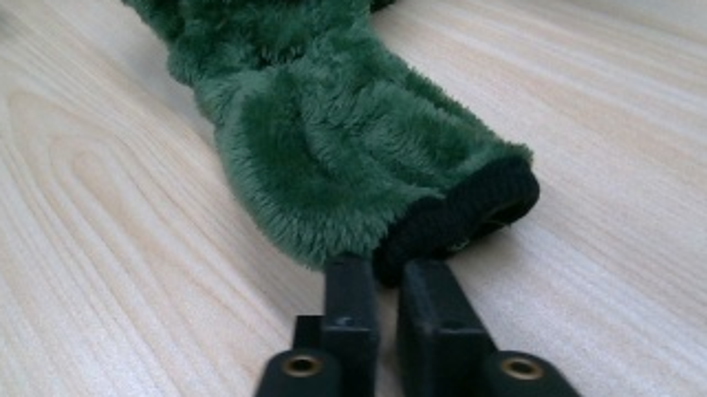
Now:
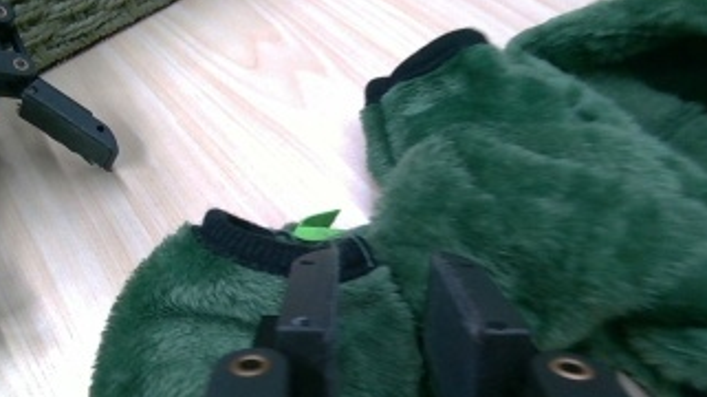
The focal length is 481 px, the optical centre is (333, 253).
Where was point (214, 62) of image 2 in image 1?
out of view
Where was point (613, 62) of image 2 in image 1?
out of view
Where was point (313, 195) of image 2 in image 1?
out of view
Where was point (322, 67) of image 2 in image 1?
out of view
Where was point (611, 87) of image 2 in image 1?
out of view
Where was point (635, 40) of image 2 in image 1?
out of view
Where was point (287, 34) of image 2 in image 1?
out of view
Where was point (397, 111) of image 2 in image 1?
out of view
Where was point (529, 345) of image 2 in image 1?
on the gripper
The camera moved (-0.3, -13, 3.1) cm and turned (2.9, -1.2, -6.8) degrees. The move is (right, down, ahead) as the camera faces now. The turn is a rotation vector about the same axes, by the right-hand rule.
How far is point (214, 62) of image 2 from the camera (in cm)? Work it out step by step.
Match in image 1: out of view, so can't triangulate
Estimated depth ≈ 25.0 cm
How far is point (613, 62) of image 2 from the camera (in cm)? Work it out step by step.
Match in image 1: out of view, so can't triangulate
Estimated depth ≈ 18.4 cm
